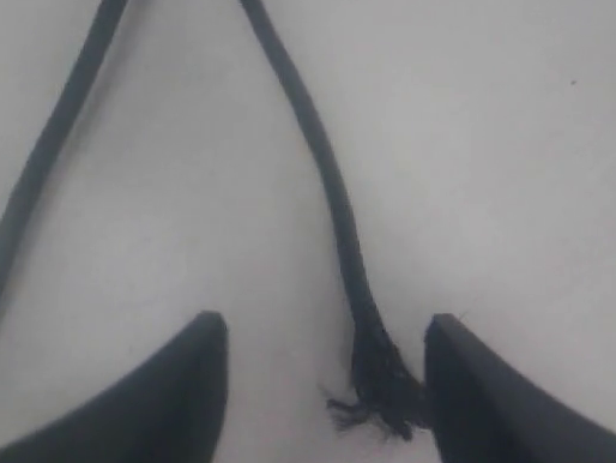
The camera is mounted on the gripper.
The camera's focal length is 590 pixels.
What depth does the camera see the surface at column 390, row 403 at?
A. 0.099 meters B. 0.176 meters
B.
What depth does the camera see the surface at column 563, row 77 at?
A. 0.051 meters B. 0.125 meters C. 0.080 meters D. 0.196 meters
D.
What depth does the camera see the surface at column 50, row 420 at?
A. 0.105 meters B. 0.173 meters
B.
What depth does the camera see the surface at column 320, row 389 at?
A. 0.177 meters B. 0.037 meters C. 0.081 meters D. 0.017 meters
A.
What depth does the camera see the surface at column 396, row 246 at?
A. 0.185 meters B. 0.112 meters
A.
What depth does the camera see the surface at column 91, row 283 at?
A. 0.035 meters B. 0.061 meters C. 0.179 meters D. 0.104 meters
C.
